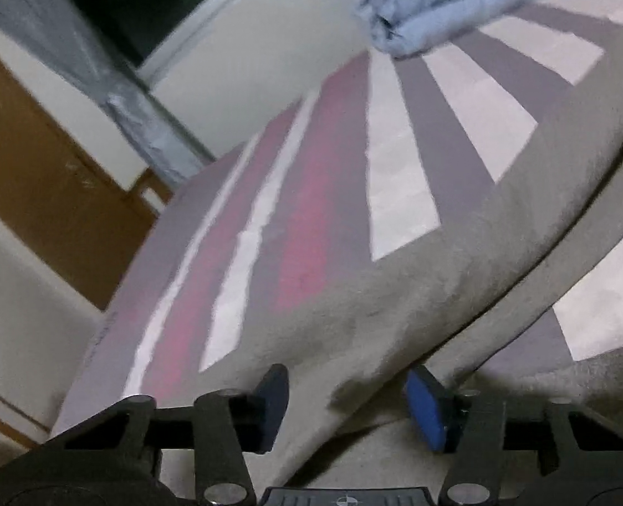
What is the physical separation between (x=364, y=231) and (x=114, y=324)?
2.073ft

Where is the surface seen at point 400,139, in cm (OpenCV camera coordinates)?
(9.1, -11.9, 41.3)

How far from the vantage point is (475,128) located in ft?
1.082

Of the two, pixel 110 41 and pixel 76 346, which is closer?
pixel 110 41

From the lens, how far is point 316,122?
0.709 metres

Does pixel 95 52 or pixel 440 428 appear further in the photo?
pixel 95 52

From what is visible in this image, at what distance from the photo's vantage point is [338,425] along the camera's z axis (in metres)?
0.171

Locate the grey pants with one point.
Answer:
(541,202)

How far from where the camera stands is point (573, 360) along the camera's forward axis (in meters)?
0.146

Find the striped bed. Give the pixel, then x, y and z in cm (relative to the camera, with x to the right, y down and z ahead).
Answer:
(403, 153), at (8.8, -9.9, 39.0)

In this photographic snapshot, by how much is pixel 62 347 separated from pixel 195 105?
1505 millimetres

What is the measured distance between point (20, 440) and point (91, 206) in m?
1.141

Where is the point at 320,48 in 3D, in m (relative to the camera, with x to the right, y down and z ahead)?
(0.019, -0.754, 1.392)

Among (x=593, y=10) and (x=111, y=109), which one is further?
(x=111, y=109)

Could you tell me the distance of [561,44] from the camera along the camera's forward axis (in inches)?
12.86

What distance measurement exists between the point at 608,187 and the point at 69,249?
2312 mm

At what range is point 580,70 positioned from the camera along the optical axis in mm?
276

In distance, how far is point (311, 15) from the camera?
1.326 meters

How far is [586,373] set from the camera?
137mm
